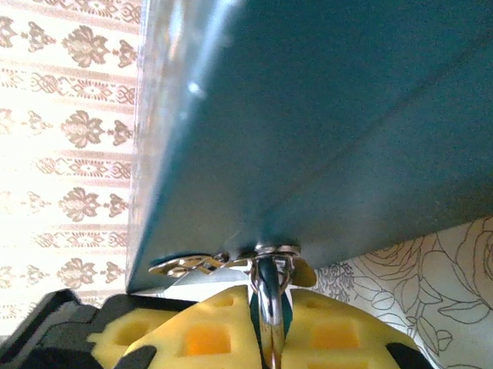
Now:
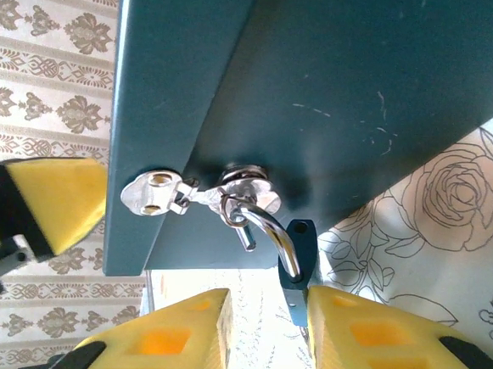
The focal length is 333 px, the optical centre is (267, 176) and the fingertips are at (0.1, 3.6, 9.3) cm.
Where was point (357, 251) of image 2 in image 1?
[403, 305]
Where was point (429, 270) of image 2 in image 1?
out of view
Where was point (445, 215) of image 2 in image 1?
out of view
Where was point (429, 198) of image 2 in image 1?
out of view
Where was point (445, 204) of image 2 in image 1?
out of view
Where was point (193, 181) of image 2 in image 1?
[223, 257]
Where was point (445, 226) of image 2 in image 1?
out of view
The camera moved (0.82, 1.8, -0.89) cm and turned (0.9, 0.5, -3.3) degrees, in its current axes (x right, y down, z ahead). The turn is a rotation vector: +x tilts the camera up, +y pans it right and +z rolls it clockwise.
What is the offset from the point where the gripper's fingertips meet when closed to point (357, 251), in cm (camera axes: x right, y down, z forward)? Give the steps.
In image 1: (403, 305)
Lens distortion: small
With the camera's turn undone = (403, 305) rotated by (-0.9, -0.5, 3.3) degrees = (393, 318)
Parallax in y = 318 − 251 = 67 px
Pixels from centre = 318 − 176 = 142 px
Depth = (focal length × move down − pixels from centre × move ahead) / parallax = (333 × 1.8 − 142 × (-0.89)) / 67 = (599.4 − (-126.38)) / 67 = 725.78 / 67 = 10.8 cm
Right of the camera = (x − centre x) × depth / focal length = (357 − 267) × 10.8 / 333 = 2.9 cm
Down from the camera = (y − centre y) × depth / focal length = (251 − 176) × 10.8 / 333 = 2.4 cm
From the fingertips = (right, down, depth) − fingertips = (2.9, 2.4, 10.8) − (0.1, 3.6, 9.3) = (2.8, -1.2, 1.5) cm
Between the fingers? no
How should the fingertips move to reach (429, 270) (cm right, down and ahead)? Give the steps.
In image 1: out of view, so can't triangulate
Depth by eye ≈ 8.1 cm
Right of the camera = (x − centre x) × depth / focal length = (429 − 267) × 8.1 / 333 = 3.9 cm
Down from the camera = (y − centre y) × depth / focal length = (270 − 176) × 8.1 / 333 = 2.3 cm
From the fingertips = (right, down, depth) − fingertips = (3.9, 2.3, 8.1) − (0.1, 3.6, 9.3) = (3.8, -1.3, -1.2) cm
Between the fingers? maybe
